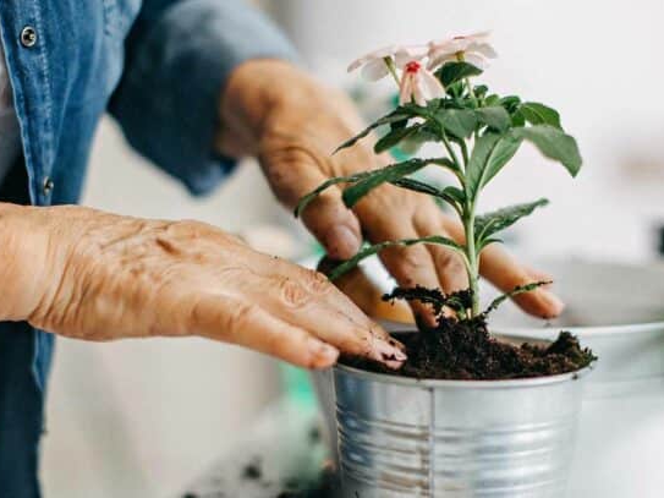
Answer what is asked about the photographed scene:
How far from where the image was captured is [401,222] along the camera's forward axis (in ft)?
3.02

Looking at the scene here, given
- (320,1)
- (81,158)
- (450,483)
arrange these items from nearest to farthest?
(450,483) < (81,158) < (320,1)

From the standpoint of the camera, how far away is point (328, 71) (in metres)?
2.02

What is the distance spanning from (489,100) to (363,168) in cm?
33

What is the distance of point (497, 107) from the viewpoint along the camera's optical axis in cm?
67

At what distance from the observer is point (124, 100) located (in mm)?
1327

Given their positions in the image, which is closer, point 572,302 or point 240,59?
point 572,302

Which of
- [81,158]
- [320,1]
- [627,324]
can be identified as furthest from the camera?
[320,1]

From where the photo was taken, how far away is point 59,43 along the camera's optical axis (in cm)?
94

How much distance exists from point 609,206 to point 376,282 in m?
1.20

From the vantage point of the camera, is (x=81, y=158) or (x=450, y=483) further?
(x=81, y=158)

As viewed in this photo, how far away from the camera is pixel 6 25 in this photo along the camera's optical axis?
35.3 inches

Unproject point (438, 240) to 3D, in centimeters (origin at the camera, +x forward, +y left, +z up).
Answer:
(71, -7, 1)

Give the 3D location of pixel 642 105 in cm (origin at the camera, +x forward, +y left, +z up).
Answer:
(198, -58, 27)

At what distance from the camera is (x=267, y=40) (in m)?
1.25

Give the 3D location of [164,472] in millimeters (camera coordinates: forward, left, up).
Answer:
(2658, 411, -550)

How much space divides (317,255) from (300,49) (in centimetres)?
159

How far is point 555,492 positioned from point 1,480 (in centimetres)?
68

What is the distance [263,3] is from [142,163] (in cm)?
48

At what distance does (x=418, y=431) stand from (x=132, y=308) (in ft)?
0.70

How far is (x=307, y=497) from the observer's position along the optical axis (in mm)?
1022

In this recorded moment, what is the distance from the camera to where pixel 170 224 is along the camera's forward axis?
778mm

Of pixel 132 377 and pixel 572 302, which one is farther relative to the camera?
pixel 132 377
